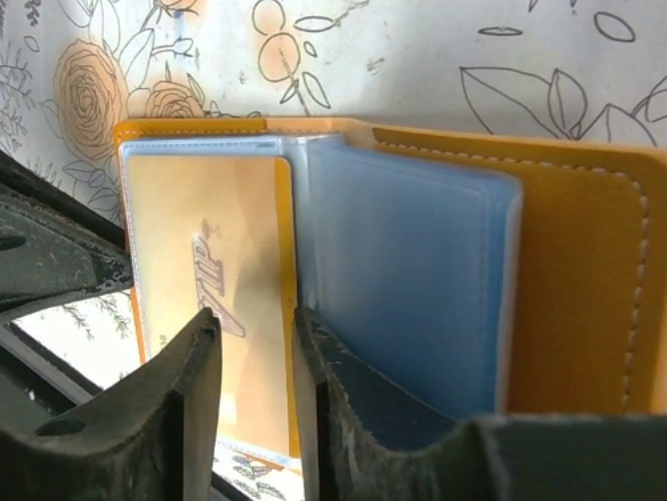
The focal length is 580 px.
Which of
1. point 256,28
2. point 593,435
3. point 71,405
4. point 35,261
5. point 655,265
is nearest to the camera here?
point 593,435

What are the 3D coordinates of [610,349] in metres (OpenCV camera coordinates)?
(0.046, 0.017, 0.104)

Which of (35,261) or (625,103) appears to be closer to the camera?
(625,103)

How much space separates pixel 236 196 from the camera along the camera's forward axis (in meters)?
0.146

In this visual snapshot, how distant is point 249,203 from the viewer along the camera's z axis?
14.5cm

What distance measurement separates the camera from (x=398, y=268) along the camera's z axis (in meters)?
0.118

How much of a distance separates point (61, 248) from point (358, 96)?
0.097 m

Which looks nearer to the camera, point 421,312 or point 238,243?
point 421,312

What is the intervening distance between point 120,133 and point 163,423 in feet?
0.400

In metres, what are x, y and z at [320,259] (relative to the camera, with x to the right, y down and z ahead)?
(-0.004, 0.002, 0.137)

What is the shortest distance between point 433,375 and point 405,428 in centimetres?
4.2

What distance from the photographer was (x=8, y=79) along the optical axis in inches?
8.00

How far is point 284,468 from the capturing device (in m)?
0.176

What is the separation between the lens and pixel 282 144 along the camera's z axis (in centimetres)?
13.6

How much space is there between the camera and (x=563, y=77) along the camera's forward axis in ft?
0.359

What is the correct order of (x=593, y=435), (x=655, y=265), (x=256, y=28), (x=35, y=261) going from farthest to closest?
(x=35, y=261), (x=256, y=28), (x=655, y=265), (x=593, y=435)

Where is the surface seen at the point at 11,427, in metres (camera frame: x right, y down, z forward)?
(-0.168, 0.092, 0.280)

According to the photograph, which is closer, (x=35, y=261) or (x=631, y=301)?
(x=631, y=301)

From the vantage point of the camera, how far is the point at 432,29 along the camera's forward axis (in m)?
0.119

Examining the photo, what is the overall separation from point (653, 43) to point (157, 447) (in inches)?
3.92

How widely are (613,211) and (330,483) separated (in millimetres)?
64

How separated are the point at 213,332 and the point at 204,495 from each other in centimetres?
3.5

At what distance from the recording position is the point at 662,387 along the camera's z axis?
0.103 metres
